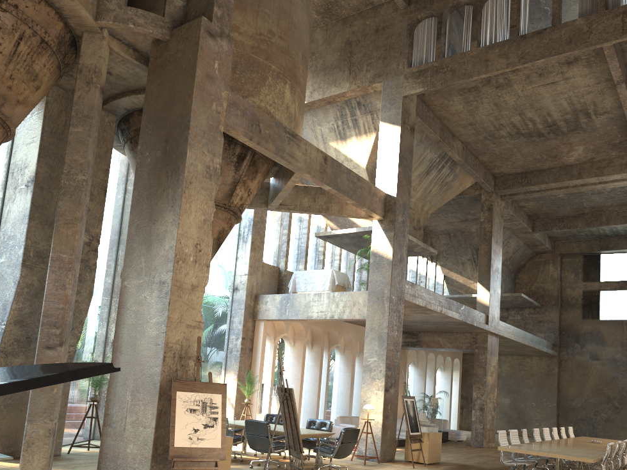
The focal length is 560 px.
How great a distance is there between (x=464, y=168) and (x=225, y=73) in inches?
461

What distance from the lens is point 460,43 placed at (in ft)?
61.8

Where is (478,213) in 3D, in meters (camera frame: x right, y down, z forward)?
(6.49, -0.83, 22.47)

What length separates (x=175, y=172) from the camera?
768cm

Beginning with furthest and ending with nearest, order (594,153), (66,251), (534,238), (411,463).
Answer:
(534,238)
(594,153)
(411,463)
(66,251)

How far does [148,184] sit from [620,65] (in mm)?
10473

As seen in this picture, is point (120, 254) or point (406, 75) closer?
point (120, 254)

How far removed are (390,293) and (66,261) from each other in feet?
24.8

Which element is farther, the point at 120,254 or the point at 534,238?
the point at 534,238

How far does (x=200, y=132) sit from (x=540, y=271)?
2338 centimetres

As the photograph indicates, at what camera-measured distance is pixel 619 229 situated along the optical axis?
24782 mm

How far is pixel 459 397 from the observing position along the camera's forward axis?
88.2 feet

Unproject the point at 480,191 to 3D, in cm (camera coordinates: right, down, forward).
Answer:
(593, -152, 2040)

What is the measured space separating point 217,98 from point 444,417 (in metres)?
21.9

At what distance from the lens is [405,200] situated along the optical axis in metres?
14.1

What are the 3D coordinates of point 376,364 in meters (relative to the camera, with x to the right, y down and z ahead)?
(1.46, 2.99, 12.79)

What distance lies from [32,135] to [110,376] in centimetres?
483

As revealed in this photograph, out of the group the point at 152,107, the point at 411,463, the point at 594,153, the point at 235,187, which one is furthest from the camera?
the point at 594,153

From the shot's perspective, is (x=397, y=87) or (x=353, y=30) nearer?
(x=397, y=87)

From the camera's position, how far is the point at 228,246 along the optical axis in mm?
62913

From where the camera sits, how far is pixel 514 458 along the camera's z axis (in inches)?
434

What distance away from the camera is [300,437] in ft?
25.8

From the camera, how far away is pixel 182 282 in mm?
7313
